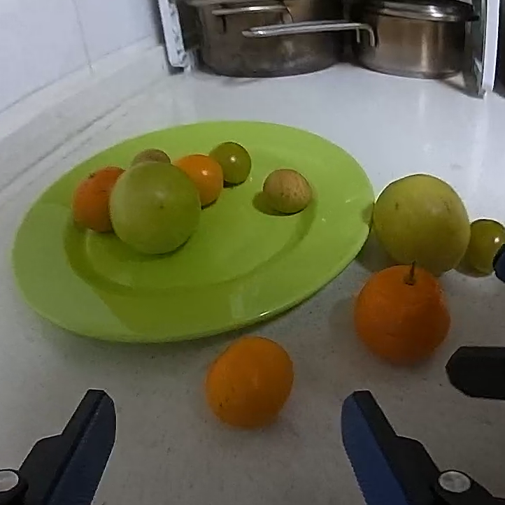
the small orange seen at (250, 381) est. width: 1.2in
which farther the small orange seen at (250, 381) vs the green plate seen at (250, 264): The green plate
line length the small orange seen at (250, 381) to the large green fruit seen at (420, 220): 4.2in
